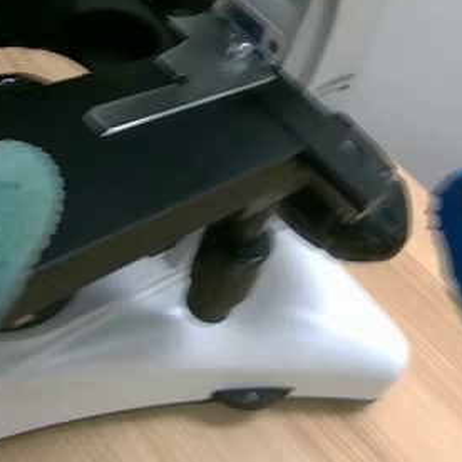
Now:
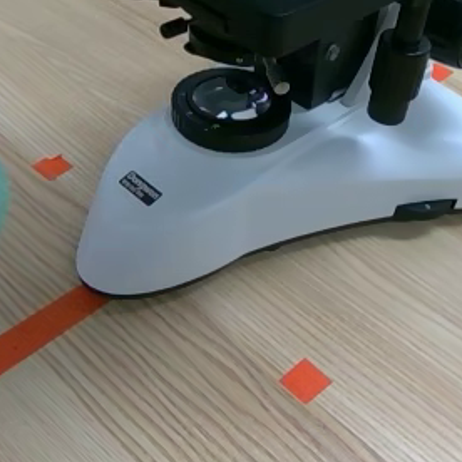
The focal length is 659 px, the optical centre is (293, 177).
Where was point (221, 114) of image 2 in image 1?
out of view
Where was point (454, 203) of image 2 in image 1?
[288, 392]
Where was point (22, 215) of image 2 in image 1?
out of view
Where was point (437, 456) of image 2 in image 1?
out of view
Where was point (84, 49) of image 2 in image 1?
out of view
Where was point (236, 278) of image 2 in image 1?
out of view
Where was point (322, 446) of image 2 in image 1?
out of view
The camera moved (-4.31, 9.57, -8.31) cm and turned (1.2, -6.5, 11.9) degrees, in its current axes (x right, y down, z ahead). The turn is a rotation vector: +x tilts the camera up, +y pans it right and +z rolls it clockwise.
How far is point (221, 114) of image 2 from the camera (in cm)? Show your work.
In image 1: out of view, so can't triangulate
Estimated depth: about 33.9 cm
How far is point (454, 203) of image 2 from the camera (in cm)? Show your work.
In image 1: (288, 392)
Lens distortion: small
Without the rotation = (288, 392) rotated by (-1.2, 6.5, -11.9) degrees = (410, 398)
Shift in y = 398 - 203 = 195 px
Pixels from centre = 398 - 177 = 221 px
Depth = (focal length * move down - pixels from centre * move ahead) / shift = (659 * 9.57 - 221 * (-8.31)) / 195 = (6306.63 - (-1836.51)) / 195 = 8143.14 / 195 = 41.8 cm
